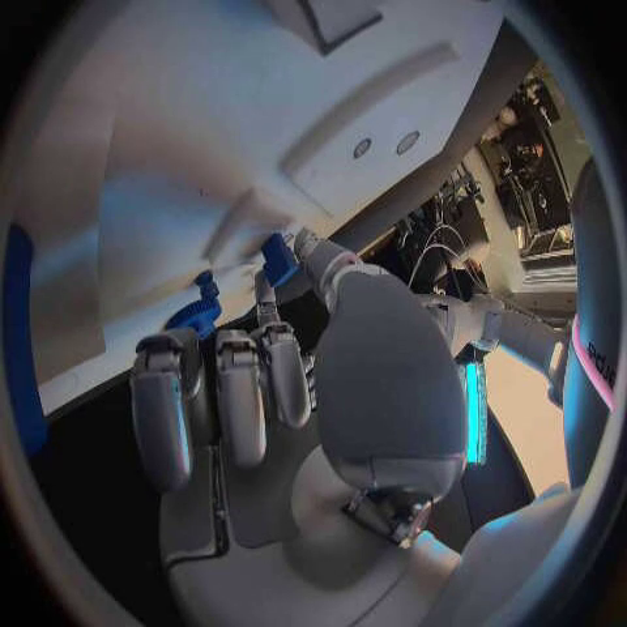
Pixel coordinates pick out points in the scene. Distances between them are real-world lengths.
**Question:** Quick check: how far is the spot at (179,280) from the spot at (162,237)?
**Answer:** 1.8 in.

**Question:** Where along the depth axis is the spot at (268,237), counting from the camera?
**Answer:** 5.2 in.

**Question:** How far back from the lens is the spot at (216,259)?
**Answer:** 4.0 in.

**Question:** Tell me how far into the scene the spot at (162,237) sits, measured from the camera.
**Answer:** 2.4 in.

